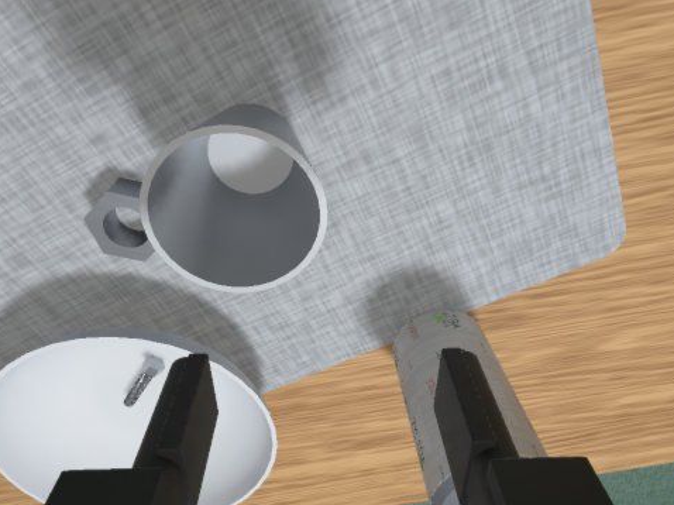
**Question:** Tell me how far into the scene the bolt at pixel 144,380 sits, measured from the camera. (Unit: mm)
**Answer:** ~320 mm

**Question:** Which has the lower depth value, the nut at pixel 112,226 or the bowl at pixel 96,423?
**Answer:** The nut

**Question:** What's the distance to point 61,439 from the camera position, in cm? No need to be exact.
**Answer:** ~34 cm

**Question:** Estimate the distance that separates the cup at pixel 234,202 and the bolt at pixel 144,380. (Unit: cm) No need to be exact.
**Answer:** ~15 cm

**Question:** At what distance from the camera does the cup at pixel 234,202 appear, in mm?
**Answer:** ~257 mm

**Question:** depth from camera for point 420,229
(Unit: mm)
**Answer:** ~292 mm

